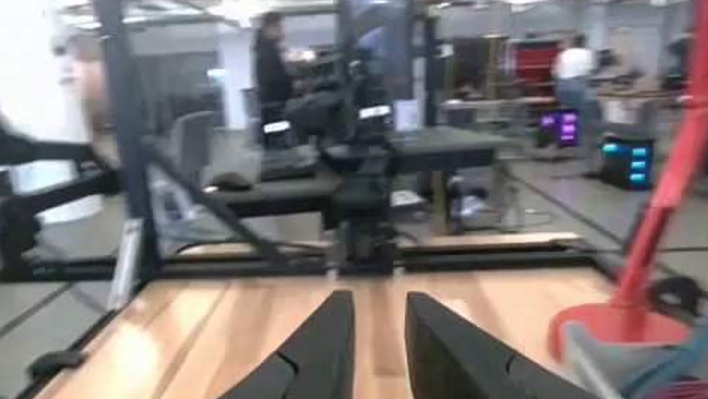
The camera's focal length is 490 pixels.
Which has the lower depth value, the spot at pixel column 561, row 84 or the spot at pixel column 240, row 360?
The spot at pixel column 240, row 360.
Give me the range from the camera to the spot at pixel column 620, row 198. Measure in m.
Approx. 4.37 metres.
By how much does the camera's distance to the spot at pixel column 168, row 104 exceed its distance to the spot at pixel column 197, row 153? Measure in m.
Approx. 1.57 metres.
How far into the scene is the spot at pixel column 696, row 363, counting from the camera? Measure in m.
Approx. 0.44 metres.
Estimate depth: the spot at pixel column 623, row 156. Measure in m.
Approx. 4.82 metres.
